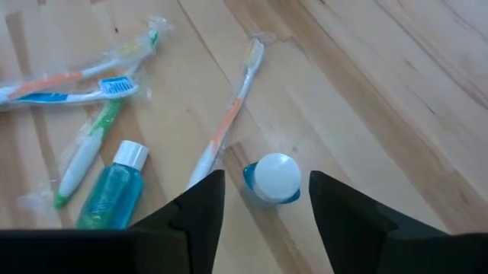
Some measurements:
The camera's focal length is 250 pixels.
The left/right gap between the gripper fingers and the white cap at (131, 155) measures 10.0 cm to the left.
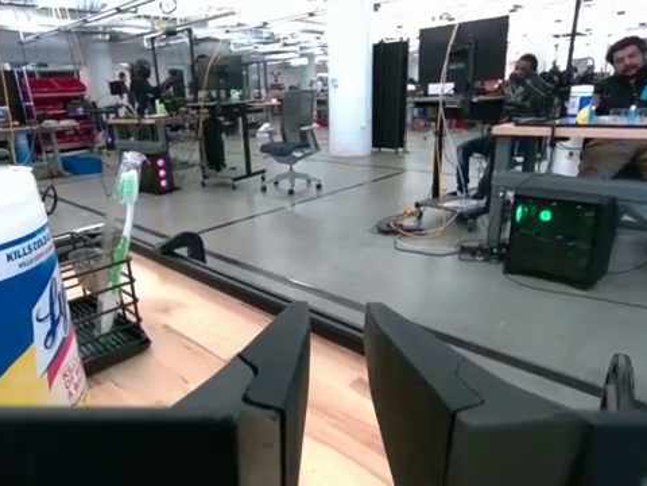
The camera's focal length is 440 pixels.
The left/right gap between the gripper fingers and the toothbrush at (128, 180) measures 16.4 cm to the left.
